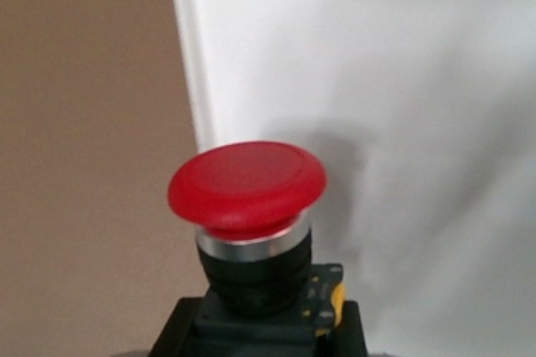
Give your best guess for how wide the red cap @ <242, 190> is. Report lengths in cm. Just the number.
3.8

